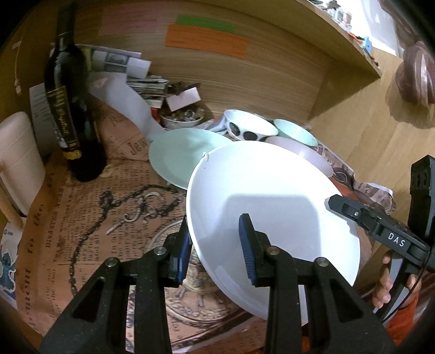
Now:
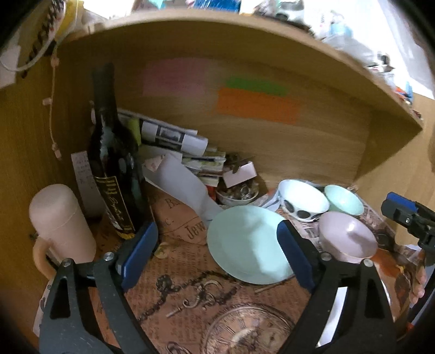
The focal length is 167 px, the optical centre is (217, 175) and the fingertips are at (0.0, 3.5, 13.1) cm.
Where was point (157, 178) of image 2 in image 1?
[102, 94]
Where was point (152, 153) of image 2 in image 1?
[100, 76]
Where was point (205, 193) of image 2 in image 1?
[149, 113]
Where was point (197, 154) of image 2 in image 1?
[141, 76]
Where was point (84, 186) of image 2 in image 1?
[38, 120]
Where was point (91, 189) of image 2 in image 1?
[44, 122]
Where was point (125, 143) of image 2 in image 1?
[76, 60]
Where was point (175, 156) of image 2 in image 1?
[121, 76]
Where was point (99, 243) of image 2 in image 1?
[48, 171]
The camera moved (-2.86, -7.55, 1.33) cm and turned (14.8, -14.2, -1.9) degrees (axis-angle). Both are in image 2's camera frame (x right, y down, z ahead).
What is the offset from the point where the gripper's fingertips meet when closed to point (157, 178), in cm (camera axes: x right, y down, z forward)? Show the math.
In image 1: (102, 94)
Lens distortion: too large to triangulate
Depth by eye ≈ 24.3 cm
Right of the camera ≈ -9.2 cm
Down from the camera ≈ 0.4 cm
Offset = (right, down, depth) - fingertips = (-9.2, 0.4, 24.3) - (0.0, 3.5, 13.1) = (-9.2, -3.1, 11.2) cm
Would the fingertips close on that exact spot? no
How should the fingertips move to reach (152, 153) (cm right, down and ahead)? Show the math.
In image 1: (100, 76)
Lens distortion: too large to triangulate
Depth by eye ≈ 24.9 cm
Right of the camera ≈ -10.4 cm
Down from the camera ≈ -3.5 cm
Offset = (right, down, depth) - fingertips = (-10.4, -3.5, 24.9) - (0.0, 3.5, 13.1) = (-10.4, -7.0, 11.8) cm
Would the fingertips close on that exact spot? no
